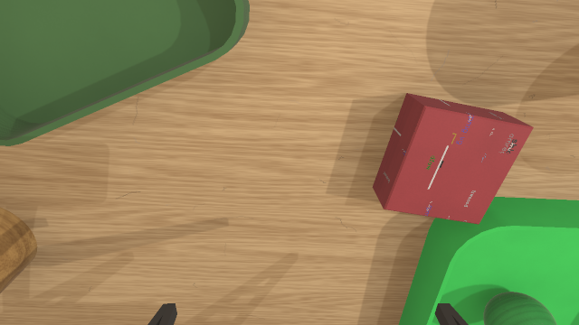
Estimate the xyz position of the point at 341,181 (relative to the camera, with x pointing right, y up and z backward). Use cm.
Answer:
(3.2, -1.1, -19.9)

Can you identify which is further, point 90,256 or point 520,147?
point 90,256

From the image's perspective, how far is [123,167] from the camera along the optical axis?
19.1 cm

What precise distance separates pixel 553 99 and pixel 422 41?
3.34 inches

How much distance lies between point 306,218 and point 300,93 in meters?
0.083

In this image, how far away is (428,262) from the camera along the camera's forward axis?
21.5 centimetres

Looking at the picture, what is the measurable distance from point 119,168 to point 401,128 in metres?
0.163

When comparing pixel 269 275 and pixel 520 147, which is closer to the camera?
pixel 520 147

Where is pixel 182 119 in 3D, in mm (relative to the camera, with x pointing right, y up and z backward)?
(-60, 24, -179)

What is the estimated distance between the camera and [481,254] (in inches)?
8.81

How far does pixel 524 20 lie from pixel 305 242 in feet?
0.573

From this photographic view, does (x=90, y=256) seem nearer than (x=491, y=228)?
No

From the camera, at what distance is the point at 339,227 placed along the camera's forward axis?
214 millimetres

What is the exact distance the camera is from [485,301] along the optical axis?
24.5cm

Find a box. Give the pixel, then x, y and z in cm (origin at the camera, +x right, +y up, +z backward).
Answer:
[447,159], at (8.1, 0.2, -16.4)

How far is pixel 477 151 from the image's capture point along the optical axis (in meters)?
0.163

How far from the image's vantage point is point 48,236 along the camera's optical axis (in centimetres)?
21.3

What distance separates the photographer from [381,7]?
0.156 meters
